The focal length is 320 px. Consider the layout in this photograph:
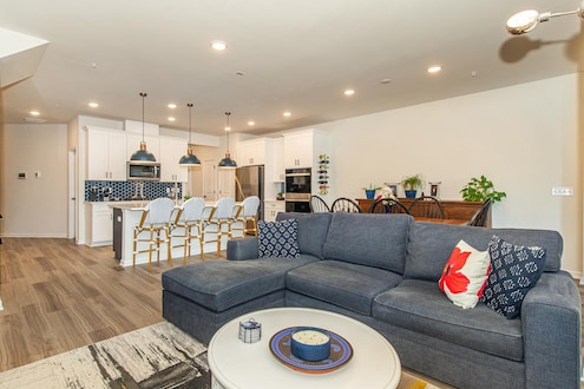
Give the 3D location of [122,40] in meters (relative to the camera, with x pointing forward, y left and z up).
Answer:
(3.05, 1.74, 1.57)

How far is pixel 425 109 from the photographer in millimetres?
5778

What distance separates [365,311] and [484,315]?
27.8 inches

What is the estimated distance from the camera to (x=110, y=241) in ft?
20.4

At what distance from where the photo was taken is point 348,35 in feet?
10.4

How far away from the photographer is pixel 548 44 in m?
3.58

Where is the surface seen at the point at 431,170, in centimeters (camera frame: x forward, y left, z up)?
(572, -237, 42)

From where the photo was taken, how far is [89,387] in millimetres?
1820

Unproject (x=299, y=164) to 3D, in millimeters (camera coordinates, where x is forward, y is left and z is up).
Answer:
(6881, -120, 654)

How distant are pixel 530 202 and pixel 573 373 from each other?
390cm

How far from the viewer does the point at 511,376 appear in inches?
70.6

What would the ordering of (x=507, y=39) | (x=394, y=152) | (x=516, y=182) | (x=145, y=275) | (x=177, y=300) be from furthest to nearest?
(x=394, y=152) > (x=516, y=182) > (x=145, y=275) > (x=507, y=39) > (x=177, y=300)

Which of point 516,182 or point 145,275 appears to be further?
point 516,182

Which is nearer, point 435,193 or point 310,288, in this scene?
point 310,288

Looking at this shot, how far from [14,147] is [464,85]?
9.02 metres

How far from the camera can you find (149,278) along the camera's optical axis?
402 centimetres

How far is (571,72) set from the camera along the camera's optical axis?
447 centimetres

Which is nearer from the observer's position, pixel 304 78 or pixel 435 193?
pixel 304 78

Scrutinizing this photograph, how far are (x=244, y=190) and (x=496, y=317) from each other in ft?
21.4

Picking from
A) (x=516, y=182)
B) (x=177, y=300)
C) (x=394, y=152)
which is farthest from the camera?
(x=394, y=152)

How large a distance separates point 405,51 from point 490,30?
0.76 m

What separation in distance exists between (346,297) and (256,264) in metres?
0.88

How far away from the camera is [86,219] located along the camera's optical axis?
621 cm
